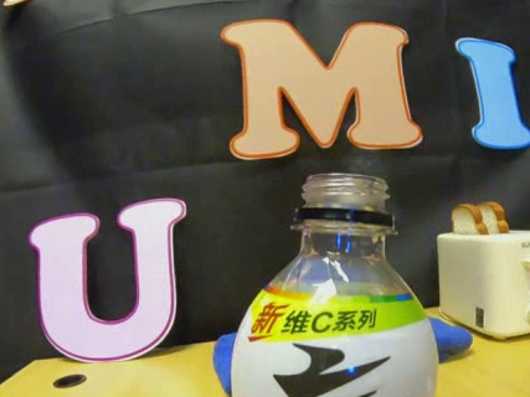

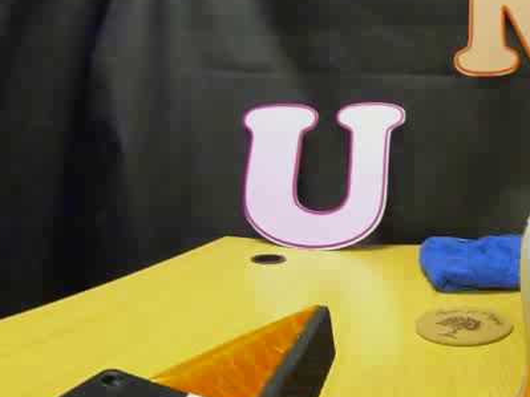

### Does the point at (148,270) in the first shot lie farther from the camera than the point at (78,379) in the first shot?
yep

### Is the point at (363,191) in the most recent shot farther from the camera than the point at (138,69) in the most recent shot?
nope

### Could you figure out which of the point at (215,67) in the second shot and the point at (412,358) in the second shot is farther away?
The point at (215,67) in the second shot, it's more distant.

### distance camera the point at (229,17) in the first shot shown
Estimated at 67.9 cm.

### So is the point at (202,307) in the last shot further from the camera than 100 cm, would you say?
nope

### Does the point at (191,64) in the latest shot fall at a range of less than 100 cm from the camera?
yep

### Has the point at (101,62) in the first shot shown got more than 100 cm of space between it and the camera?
nope

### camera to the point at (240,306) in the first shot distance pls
Its depth is about 65.5 cm.

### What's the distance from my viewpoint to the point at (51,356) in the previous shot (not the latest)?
Somewhere near 62.7 cm.

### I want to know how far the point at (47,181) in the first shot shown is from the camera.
Roughly 64.8 cm.

